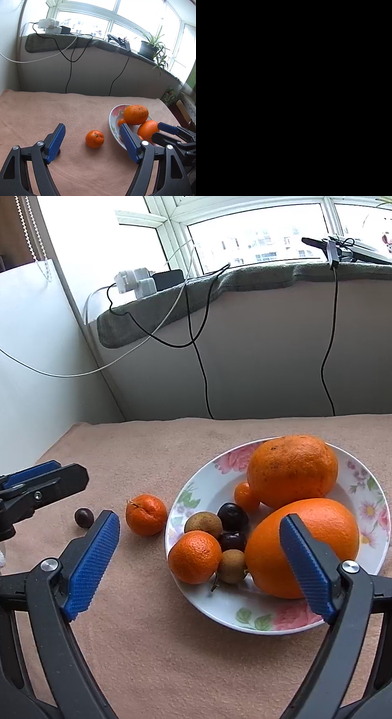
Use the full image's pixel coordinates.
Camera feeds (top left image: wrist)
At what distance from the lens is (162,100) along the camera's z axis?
32.02 inches

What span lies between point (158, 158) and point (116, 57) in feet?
1.454

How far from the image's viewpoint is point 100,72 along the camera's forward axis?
17.51 inches

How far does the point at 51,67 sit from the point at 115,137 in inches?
14.62

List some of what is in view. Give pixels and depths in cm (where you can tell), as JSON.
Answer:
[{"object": "potted plant", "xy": [148, 48], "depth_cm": 49.4}, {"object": "pink cloth", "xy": [34, 114], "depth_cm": 20.2}, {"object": "grey window ledge", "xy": [79, 40]}]

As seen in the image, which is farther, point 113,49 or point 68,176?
point 113,49

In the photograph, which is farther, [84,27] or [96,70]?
[84,27]

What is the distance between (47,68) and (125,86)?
1.466 feet

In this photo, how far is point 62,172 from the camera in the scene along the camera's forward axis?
0.122 metres

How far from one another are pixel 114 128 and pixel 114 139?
1.17 inches

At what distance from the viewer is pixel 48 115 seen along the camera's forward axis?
21.7cm

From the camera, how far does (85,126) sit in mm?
229

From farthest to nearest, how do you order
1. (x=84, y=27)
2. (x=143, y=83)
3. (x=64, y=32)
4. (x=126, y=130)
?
(x=84, y=27), (x=143, y=83), (x=64, y=32), (x=126, y=130)

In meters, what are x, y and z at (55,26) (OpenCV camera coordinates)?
(-0.176, -0.311, 0.278)

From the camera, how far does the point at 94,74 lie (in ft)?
1.448

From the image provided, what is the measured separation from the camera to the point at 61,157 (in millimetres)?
148

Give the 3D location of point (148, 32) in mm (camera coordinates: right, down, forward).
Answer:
(833, -1069, 1062)

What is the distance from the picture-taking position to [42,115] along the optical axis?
0.210 metres
